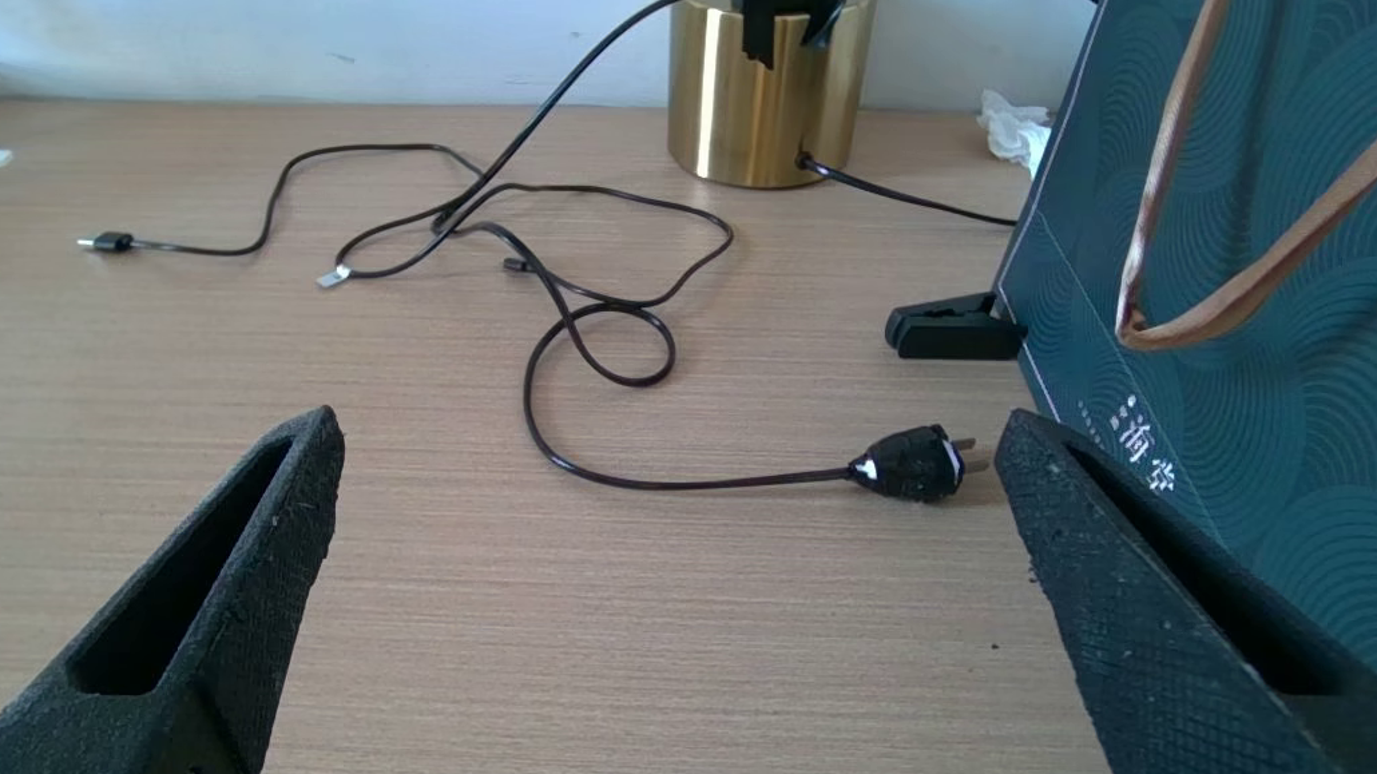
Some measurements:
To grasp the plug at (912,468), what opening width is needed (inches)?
~1.2 inches.
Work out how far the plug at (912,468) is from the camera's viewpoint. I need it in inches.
~13.8 inches.
